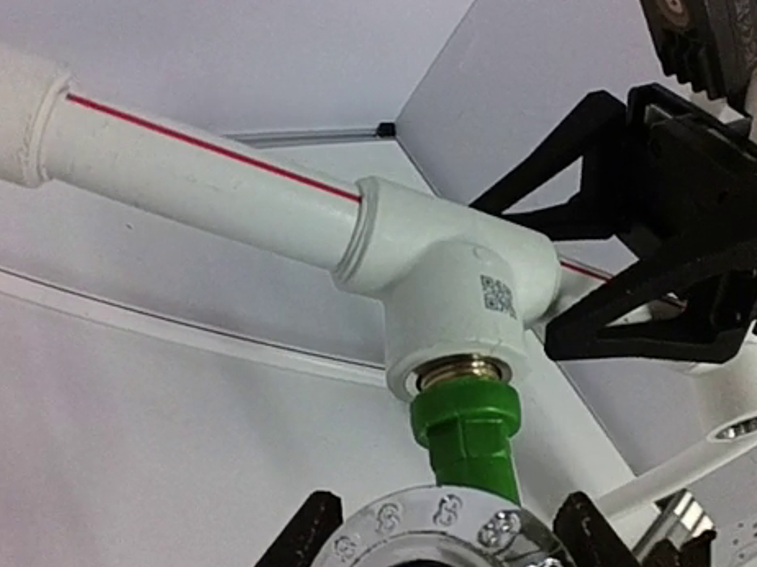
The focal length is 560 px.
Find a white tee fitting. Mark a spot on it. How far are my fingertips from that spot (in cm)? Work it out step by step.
Where the fingertips would meet: at (456, 512), depth ≈ 9.4 cm
White tee fitting: at (462, 281), depth ≈ 13.8 cm
Ahead = object depth - fingertip depth = 13.8 - 9.4 = 4.4 cm
Right of the fingertips ≈ 0.2 cm
Down from the fingertips ≈ -3.9 cm
Straight-line distance = √(ahead² + right² + down²) = √(4.4² + 0.2² + (-3.9)²) = 5.9 cm
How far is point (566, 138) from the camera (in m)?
0.208
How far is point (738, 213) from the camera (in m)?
0.157
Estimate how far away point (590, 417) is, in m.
0.722
